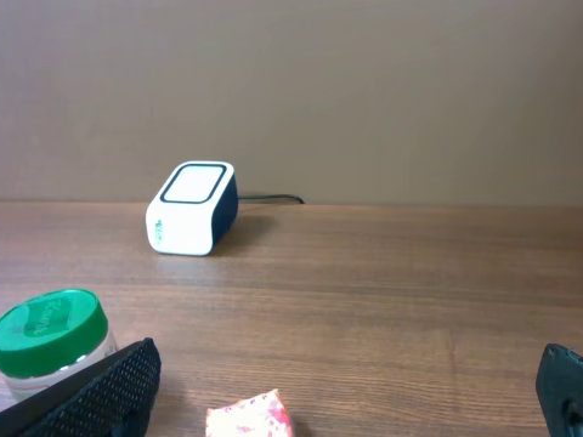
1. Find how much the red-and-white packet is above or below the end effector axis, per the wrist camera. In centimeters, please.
down 15.4 cm
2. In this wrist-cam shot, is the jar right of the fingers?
no
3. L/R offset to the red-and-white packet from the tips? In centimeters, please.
left 6.0 cm
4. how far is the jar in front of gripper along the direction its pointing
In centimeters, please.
approx. 12.2 cm
